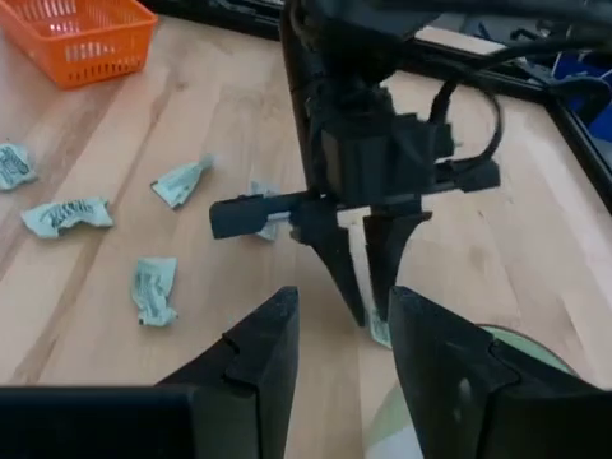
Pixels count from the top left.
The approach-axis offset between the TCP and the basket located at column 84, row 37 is 11.9 inches.
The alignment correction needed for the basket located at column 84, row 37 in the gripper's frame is 8.1 inches to the left and 3.6 inches up.
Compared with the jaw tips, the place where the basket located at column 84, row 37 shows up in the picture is higher.
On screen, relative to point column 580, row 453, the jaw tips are higher.
